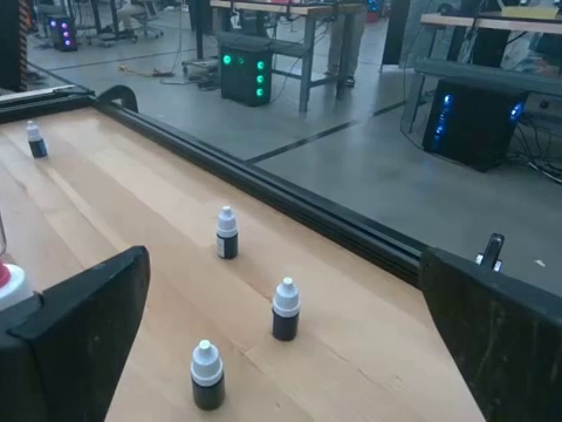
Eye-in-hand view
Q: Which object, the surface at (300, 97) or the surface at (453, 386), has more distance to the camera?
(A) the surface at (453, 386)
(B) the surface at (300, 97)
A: B
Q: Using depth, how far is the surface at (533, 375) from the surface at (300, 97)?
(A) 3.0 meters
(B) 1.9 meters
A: A
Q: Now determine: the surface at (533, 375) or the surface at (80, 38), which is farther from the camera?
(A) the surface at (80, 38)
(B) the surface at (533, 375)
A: A
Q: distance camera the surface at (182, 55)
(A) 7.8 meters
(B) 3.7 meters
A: B
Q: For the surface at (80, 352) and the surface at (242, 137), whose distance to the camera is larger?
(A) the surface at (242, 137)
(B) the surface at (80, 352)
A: A
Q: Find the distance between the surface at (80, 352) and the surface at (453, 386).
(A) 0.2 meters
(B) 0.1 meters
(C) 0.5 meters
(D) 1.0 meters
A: A
